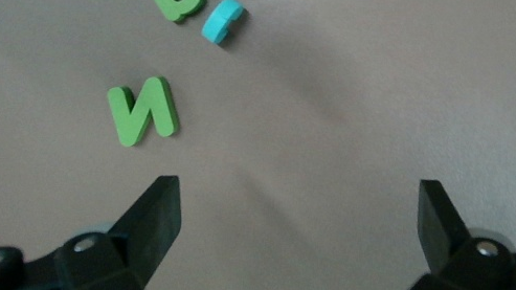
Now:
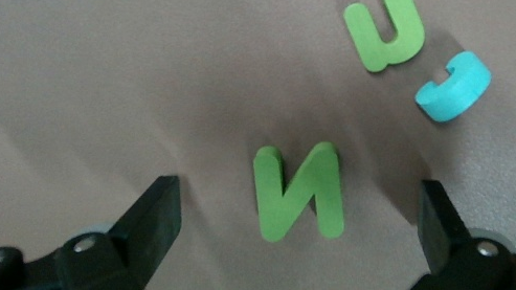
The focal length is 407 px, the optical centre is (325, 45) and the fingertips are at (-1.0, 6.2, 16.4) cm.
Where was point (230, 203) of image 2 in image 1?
[96, 121]
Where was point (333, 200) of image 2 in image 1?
[164, 111]
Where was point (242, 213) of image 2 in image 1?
[104, 127]
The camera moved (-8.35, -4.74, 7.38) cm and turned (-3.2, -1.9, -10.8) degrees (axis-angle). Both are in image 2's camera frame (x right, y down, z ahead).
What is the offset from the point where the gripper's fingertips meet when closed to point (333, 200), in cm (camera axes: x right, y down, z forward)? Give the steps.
Same point in image 1: (164, 111)
Lens distortion: small
Without the rotation = (164, 111) rotated by (3.2, 1.9, 10.8) degrees = (173, 58)
Shift in x = 173 - 333 = -160 px
Pixels from centre = 173 - 325 = -152 px
Depth = (focal length · move right - pixels from centre · move ahead) / shift = (407 · (-8.35) - (-152) · 7.38) / (-160) = (-3398.45 - (-1121.76)) / (-160) = -2276.69 / (-160) = 14.2 cm
Right of the camera = (x - centre x) · depth / focal length = (333 - 325) · 14.2 / 407 = 0.3 cm
Down from the camera = (y - centre y) · depth / focal length = (200 - 45) · 14.2 / 407 = 5.4 cm
From the fingertips = (right, down, depth) - fingertips = (0.3, 5.4, 14.2) - (-1.0, 6.2, 16.4) = (1.3, -0.8, -2.2) cm
Between the fingers? yes
